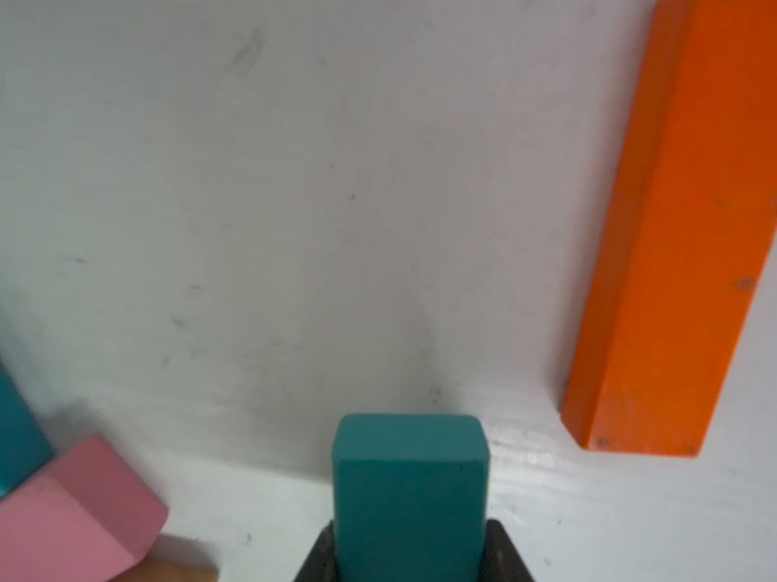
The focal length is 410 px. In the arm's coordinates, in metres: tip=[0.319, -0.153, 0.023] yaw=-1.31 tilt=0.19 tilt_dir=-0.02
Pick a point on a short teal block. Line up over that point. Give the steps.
Short teal block: pixel (408, 507)
Spot straight below the gripper: (415, 540)
Error right in the picture ~ -0.003 m
Error up in the picture ~ 0.021 m
Picture right, in the arm's axes = (cos(yaw), sin(yaw)) = (cos(-1.31), sin(-1.31)) = (0.258, -0.966)
Picture up, in the arm's axes = (-sin(yaw), cos(yaw)) = (0.966, 0.258)
Move = error right * picture right + error up * picture up = -0.003 * (0.258, -0.966) + 0.021 * (0.966, 0.258) = (0.020, 0.008) m
Goal = tip + move = (0.319, -0.153) + (0.020, 0.008) = (0.339, -0.145) m
Length of the move = sqrt(0.020**2 + 0.008**2) = 0.022 m
Lined up to begin with (within 0.02 m)? 0.022 >= 0.02, so no
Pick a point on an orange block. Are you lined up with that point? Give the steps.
Orange block: pixel (705, 219)
Spot straight below the gripper: (415, 540)
Error right in the picture ~ 0.058 m
Error up in the picture ~ 0.068 m
Picture right, in the arm's axes = (cos(yaw), sin(yaw)) = (cos(-1.31), sin(-1.31)) = (0.258, -0.966)
Picture up, in the arm's axes = (-sin(yaw), cos(yaw)) = (0.966, 0.258)
Move = error right * picture right + error up * picture up = 0.058 * (0.258, -0.966) + 0.068 * (0.966, 0.258) = (0.081, -0.038) m
Goal = tip + move = (0.319, -0.153) + (0.081, -0.038) = (0.400, -0.191) m
Length of the move = sqrt(0.081**2 + (-0.038)**2) = 0.089 m
Lined up (within 0.02 m)? 0.089 >= 0.02, so no
